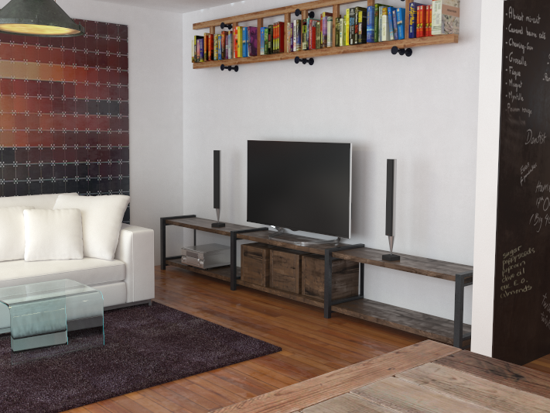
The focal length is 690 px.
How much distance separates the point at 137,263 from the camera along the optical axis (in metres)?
5.19

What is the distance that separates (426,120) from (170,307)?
2387 mm

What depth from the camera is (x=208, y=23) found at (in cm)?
629

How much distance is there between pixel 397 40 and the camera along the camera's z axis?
15.1 feet

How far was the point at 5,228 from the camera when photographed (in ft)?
16.3

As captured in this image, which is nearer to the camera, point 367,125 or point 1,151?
point 367,125

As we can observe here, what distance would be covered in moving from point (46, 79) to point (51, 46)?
11.6 inches

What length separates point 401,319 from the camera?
15.2ft

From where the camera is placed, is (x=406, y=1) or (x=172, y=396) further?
(x=406, y=1)

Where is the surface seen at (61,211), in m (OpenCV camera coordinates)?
(-1.56, 0.04, 5.16)

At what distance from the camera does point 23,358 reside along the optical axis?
4041 millimetres

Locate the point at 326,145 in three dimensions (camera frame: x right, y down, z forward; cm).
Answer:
(39, -46, 514)

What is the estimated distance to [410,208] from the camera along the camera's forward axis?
189 inches

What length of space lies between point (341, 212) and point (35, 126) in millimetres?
2835

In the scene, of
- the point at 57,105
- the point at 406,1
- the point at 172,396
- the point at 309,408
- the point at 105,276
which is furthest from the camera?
the point at 57,105

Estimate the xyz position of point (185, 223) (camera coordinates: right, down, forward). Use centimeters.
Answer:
(-83, 16, 645)

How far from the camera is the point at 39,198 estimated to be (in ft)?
17.8

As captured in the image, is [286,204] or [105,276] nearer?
[105,276]

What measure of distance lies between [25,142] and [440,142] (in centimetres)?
355

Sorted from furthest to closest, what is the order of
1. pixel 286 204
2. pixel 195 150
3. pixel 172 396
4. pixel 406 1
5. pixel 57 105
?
pixel 195 150 > pixel 57 105 > pixel 286 204 > pixel 406 1 > pixel 172 396

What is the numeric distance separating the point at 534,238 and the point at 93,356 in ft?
8.80

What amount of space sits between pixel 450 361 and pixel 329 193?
11.0ft

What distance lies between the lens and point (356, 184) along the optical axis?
5.20 meters
